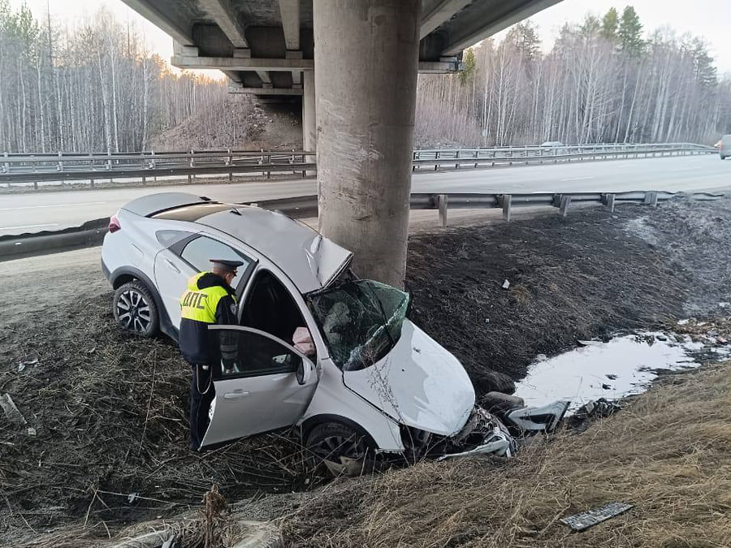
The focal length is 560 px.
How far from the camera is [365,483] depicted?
394 cm

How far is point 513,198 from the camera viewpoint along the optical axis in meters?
14.6

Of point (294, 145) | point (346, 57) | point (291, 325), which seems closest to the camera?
point (291, 325)

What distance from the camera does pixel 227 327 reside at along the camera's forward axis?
4300 mm

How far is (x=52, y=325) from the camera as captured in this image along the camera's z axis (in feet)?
20.6

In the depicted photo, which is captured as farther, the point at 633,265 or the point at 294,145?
the point at 294,145

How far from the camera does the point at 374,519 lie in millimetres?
3191

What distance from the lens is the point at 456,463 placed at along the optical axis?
14.0 feet

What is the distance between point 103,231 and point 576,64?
71001 mm

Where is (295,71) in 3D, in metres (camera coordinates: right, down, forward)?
(-3.89, -11.12, 30.52)

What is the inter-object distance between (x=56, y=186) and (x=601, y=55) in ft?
216

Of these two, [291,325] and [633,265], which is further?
[633,265]

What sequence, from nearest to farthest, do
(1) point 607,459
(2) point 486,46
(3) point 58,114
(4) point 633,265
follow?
1. (1) point 607,459
2. (4) point 633,265
3. (3) point 58,114
4. (2) point 486,46

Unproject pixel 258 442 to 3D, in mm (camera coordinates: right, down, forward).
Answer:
(-997, 1572, 5142)

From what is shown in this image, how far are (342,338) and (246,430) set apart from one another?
1.13 metres

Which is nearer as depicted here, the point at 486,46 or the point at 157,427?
the point at 157,427

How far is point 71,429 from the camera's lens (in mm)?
4820

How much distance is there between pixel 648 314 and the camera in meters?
12.0

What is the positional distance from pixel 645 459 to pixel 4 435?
16.5 feet

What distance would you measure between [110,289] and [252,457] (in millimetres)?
3952

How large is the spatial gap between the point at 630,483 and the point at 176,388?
4119 millimetres

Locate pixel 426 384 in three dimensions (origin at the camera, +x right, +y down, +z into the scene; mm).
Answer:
(553, 1008, 5139)

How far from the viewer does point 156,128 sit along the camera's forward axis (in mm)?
50711
